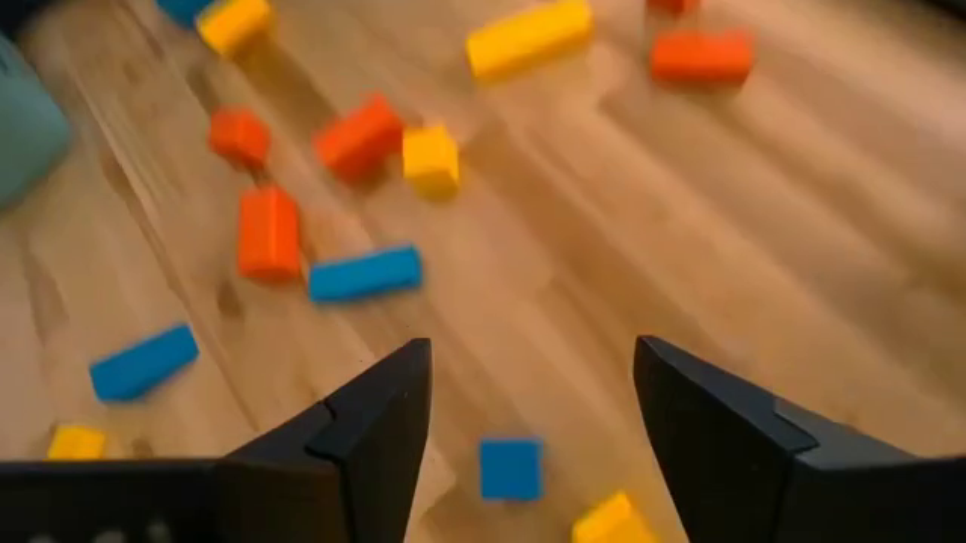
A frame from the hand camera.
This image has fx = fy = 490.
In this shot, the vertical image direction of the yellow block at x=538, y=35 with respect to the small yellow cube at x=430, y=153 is up.
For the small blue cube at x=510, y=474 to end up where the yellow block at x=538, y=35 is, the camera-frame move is 2.3 centimeters right, 27.5 centimeters up and 9.4 centimeters forward.
